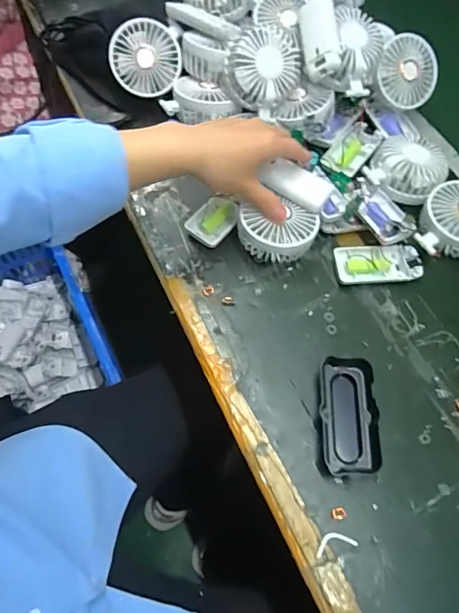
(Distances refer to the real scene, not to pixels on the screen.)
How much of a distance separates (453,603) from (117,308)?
3.317 ft

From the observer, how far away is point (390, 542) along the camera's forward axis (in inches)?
14.85

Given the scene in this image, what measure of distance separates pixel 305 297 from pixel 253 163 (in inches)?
5.94

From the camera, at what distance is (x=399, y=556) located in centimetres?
37.4

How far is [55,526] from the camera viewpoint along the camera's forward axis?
1.438 feet

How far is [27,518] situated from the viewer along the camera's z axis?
1.408ft

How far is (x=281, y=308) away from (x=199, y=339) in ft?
0.307

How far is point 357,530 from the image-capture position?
0.379 metres

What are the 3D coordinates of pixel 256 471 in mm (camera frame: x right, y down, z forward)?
(25, 150, 399)

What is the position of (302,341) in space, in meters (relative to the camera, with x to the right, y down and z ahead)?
(0.076, 0.036, 0.453)

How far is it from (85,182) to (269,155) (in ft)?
0.598

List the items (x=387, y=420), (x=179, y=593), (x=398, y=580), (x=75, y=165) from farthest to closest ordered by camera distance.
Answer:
(x=179, y=593) → (x=387, y=420) → (x=398, y=580) → (x=75, y=165)

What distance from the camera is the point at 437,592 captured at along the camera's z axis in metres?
0.364

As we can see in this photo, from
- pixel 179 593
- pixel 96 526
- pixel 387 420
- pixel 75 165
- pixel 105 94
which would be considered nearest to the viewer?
pixel 75 165

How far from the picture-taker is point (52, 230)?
36.5 cm

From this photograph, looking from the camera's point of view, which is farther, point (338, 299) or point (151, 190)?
point (151, 190)

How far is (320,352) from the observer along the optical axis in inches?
17.60

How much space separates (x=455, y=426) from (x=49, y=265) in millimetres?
935

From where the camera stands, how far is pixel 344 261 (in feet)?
1.592

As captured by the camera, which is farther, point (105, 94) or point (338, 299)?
point (105, 94)

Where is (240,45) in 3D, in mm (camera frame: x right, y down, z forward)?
(12, -289, 485)

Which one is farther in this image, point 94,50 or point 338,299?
point 94,50

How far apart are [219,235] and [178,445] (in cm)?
31.5
